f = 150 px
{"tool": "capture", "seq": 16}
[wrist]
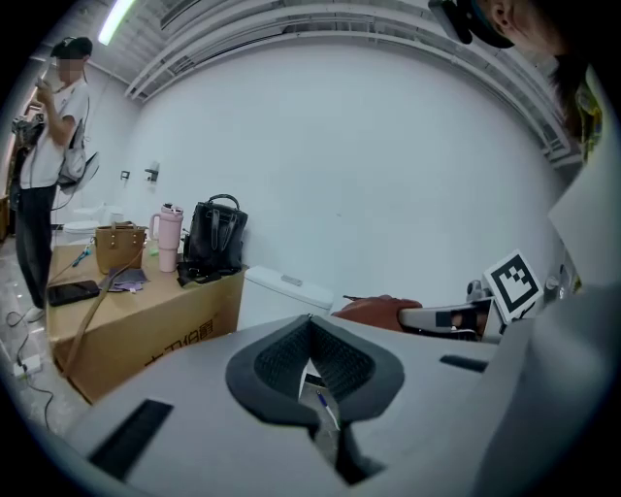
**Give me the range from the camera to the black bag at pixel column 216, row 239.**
I'd say 53.9 cm.

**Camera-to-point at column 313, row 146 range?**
69.0 cm, roughly.

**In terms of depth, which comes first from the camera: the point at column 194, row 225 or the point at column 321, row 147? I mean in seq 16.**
The point at column 194, row 225 is closer to the camera.

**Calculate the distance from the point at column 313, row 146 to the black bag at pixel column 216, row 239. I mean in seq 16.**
I'd say 65.7 cm.

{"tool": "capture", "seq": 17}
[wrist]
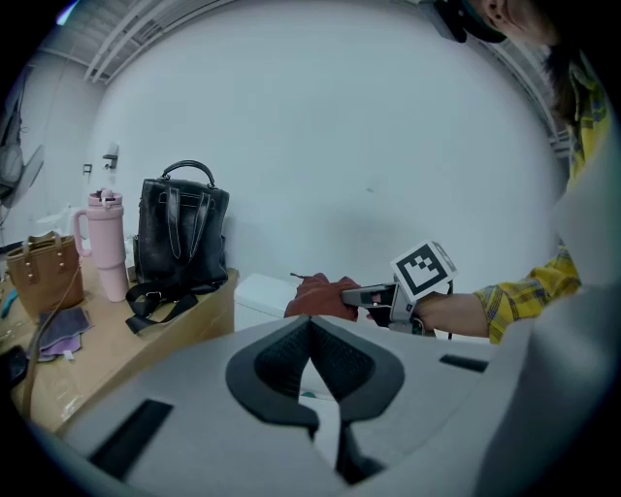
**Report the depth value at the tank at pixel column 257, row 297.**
31.2 cm.

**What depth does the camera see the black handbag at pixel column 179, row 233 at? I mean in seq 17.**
Approximately 27.3 cm.

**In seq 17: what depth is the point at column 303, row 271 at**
About 51.0 cm.

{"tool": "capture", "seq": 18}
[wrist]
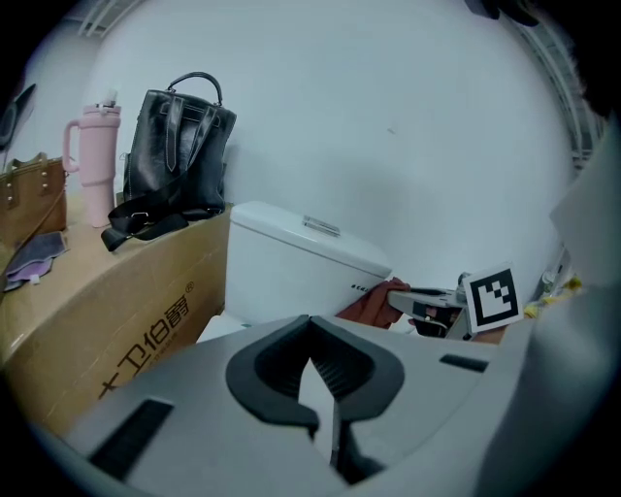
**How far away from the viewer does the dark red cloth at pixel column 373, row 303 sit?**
23.2 cm from the camera.

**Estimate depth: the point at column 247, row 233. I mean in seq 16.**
Approximately 77.6 cm.

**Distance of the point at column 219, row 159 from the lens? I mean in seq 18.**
It's roughly 32.6 cm from the lens.

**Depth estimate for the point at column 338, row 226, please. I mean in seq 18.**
It's about 47.0 cm away.

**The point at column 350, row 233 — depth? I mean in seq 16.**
Its depth is about 67.9 cm.

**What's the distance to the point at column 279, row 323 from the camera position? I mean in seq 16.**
9.3 cm or so.

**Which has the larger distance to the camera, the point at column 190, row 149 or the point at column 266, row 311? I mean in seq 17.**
Farther: the point at column 190, row 149

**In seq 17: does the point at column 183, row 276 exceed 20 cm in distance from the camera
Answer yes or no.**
Yes.

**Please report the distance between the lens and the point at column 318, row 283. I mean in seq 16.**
Close to 71.4 cm.

